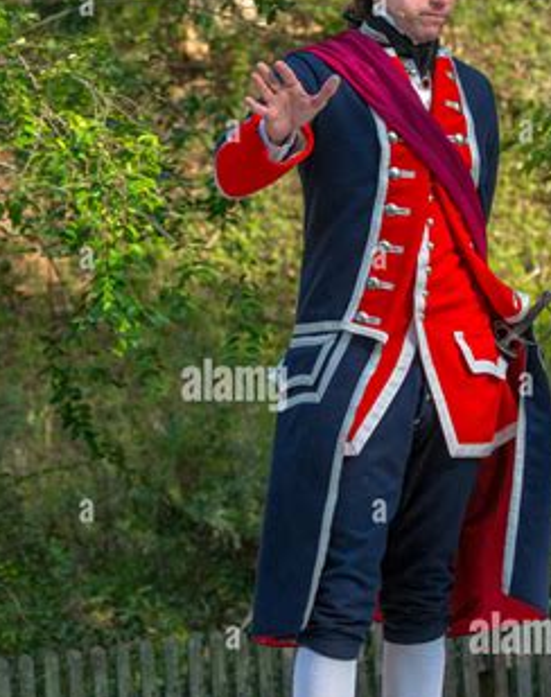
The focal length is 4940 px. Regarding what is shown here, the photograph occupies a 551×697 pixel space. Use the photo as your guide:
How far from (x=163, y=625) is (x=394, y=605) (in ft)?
37.8

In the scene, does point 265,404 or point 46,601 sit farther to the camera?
point 265,404

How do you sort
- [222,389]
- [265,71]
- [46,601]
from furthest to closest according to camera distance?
1. [222,389]
2. [46,601]
3. [265,71]

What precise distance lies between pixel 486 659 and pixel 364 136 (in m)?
10.3

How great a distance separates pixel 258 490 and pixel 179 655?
3180mm

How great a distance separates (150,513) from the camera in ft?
77.7

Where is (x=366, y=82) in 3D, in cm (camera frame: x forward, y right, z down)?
(1054, 20, -57)

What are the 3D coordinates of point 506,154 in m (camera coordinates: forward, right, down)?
(34.57, 1.62, -1.36)

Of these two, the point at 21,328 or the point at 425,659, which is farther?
the point at 21,328

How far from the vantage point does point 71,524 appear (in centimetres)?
2411

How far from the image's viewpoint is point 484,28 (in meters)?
37.0

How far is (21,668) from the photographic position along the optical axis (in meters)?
19.2

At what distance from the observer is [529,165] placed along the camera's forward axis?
18.3m

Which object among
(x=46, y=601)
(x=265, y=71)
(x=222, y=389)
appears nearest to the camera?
(x=265, y=71)

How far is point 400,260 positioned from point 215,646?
30.2ft

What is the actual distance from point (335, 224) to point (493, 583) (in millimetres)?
972

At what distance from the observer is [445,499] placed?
35.1ft

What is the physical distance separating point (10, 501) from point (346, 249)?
11.9 meters

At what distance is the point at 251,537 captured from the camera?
923 inches

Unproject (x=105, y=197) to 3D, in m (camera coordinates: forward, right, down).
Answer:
(16.02, -0.55, -0.49)

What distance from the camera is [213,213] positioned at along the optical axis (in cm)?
1853

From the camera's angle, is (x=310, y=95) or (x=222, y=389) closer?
(x=310, y=95)

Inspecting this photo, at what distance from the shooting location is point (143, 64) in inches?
820
